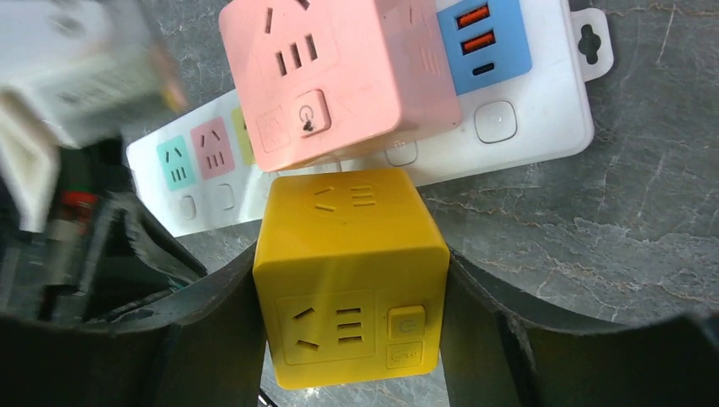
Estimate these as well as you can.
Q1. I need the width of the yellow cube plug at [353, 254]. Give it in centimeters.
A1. 5.7cm

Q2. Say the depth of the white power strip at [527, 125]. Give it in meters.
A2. 0.142m

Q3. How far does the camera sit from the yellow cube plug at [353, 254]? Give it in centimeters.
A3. 10.5cm

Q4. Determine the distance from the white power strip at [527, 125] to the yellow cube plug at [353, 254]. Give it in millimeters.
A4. 90mm

